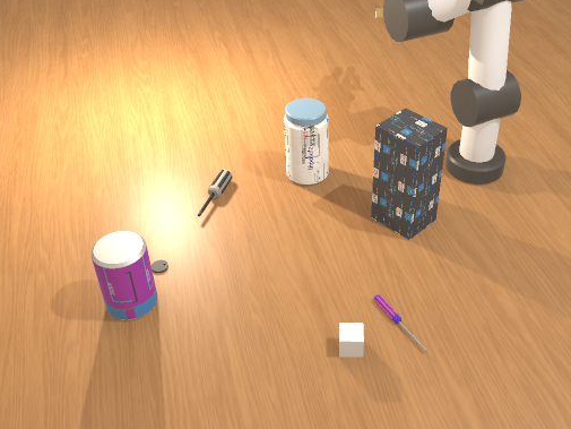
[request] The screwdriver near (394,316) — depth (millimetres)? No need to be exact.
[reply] 987 mm or so.
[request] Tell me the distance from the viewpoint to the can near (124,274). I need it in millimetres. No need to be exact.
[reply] 960 mm from the camera.
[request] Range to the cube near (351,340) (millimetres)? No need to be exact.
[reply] It's 931 mm away.
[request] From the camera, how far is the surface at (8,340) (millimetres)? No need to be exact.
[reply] Roughly 1001 mm from the viewpoint.
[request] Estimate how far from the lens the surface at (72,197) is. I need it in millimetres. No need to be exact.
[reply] I'd estimate 1243 mm.
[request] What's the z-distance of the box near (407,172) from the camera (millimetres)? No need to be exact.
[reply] Maybe 1049 mm.
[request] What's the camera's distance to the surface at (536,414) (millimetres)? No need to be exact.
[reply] Maybe 867 mm.
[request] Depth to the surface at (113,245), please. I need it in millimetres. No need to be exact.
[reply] Roughly 978 mm from the viewpoint.
